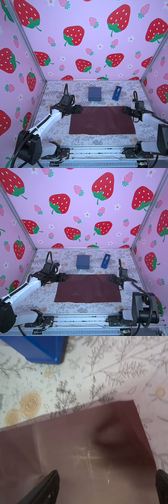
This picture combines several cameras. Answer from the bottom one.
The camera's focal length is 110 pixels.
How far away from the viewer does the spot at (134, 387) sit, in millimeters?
117 mm

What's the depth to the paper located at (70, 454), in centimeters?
15.3 cm

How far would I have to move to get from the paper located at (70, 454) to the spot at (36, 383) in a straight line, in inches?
4.4 in

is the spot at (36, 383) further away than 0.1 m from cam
Yep

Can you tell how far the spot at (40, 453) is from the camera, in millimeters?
176 mm

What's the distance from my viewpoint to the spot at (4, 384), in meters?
0.221 m

